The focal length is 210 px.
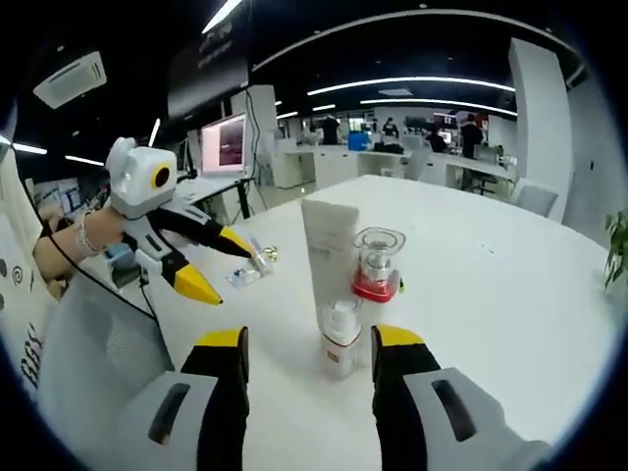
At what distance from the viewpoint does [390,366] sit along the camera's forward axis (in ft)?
0.22

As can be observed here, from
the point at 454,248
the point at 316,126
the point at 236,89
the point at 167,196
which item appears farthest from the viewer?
the point at 316,126

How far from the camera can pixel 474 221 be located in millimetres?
518

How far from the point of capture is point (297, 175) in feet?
12.79

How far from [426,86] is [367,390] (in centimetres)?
583.6

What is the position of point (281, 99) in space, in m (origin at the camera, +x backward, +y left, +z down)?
(-4.550, 0.772, -3.569)

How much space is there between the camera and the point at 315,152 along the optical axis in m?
2.95

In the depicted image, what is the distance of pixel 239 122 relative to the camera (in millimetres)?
642

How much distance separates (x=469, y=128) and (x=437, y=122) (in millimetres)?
1422

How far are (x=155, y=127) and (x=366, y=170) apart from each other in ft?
15.47

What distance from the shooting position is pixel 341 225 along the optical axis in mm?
169

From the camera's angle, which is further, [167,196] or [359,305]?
[167,196]

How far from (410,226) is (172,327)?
607mm

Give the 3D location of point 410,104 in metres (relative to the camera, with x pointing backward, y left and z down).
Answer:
(-4.037, -2.526, -3.332)

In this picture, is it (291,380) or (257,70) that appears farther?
(257,70)

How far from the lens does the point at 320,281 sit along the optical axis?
20.7 centimetres

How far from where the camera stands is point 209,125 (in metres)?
0.75

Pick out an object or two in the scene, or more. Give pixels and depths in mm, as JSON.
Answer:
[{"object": "white cap", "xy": [340, 339], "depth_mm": 164}]
